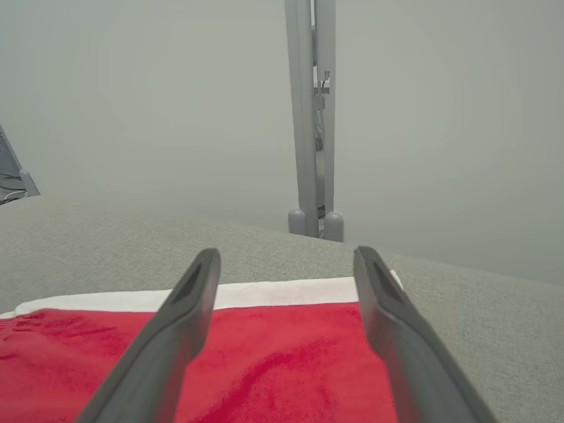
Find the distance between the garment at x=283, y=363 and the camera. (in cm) 22.0
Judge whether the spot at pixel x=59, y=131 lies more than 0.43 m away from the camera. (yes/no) yes
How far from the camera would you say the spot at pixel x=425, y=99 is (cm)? 50.8
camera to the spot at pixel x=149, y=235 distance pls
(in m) 0.409
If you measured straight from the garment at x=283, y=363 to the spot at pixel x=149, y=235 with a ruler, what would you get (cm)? 26.2
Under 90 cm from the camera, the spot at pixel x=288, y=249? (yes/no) yes
